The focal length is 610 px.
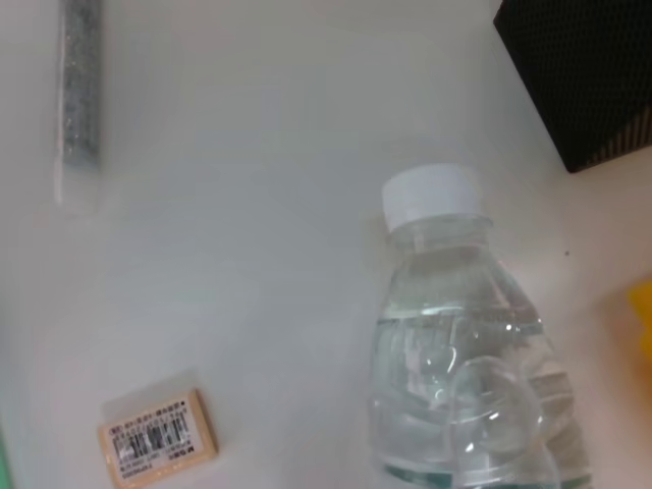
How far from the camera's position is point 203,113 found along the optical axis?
0.229 m

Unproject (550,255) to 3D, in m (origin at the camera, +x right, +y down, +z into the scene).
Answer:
(0.078, 0.003, 0.222)

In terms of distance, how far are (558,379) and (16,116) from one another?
0.211 m

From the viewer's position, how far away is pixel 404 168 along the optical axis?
0.228 m

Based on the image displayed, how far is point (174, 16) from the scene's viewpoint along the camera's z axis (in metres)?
0.239

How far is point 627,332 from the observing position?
8.52 inches

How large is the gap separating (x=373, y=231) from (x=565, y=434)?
0.302 feet

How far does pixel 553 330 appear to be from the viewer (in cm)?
21.5

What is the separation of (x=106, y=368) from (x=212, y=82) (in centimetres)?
11.0

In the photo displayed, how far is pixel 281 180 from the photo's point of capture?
22.4 cm

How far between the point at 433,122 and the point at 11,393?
0.567 feet

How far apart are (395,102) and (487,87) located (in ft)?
0.119

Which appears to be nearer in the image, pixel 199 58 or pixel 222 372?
pixel 222 372

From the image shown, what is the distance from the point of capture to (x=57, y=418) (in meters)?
0.199

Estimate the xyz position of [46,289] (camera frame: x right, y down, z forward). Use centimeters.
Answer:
(-9.6, 1.5, 20.9)

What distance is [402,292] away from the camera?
0.212 metres

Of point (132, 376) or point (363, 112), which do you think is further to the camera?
point (363, 112)

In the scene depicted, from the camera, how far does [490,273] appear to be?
0.699 ft

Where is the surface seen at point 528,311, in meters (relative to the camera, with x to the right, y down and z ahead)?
(0.067, 0.023, 0.214)

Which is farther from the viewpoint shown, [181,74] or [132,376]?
[181,74]

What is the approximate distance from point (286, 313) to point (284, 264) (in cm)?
1.7
